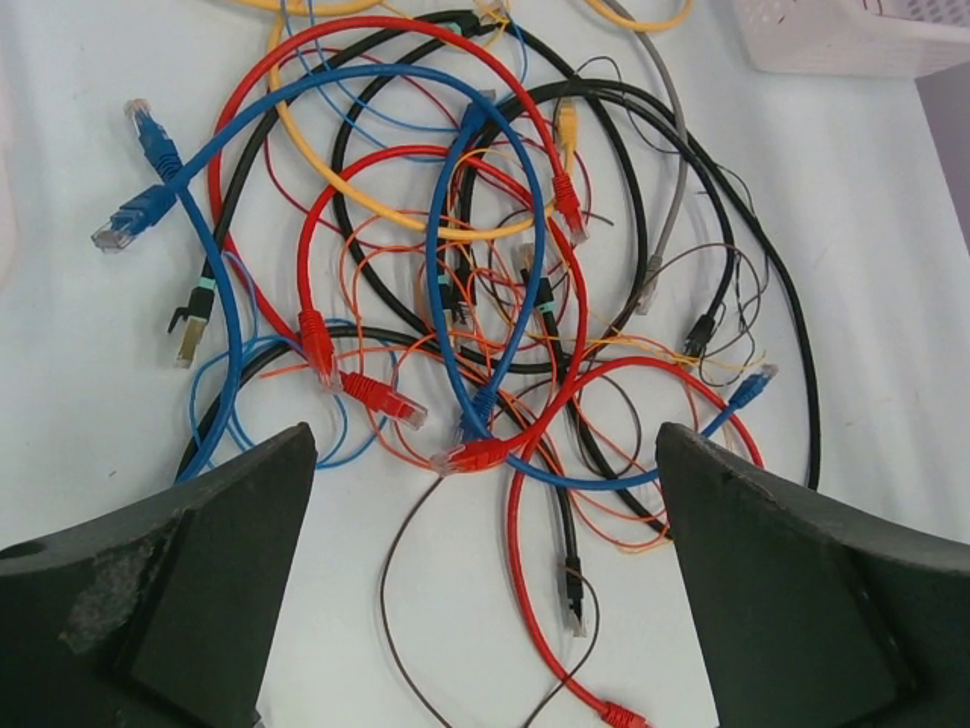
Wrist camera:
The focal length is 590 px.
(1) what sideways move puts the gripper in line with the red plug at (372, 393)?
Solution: 5.6 cm left
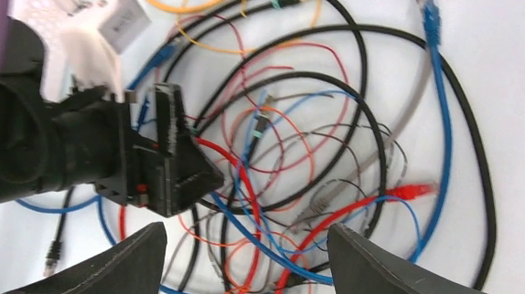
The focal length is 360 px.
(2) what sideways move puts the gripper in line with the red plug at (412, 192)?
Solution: 14.0 cm right
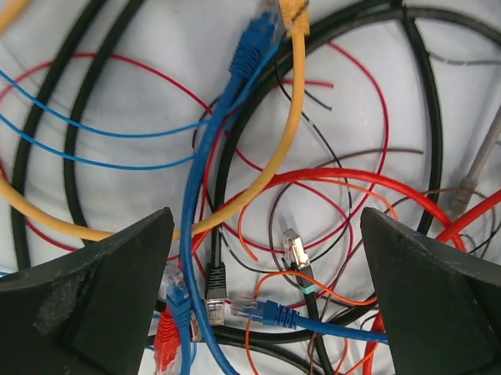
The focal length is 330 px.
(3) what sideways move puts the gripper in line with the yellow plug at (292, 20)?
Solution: 1.3 cm right
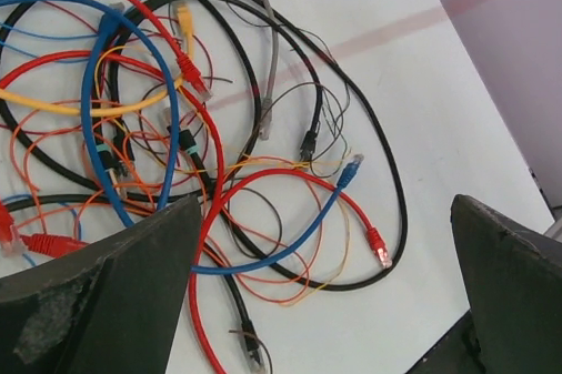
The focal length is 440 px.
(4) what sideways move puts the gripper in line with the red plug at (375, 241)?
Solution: 5.2 cm right
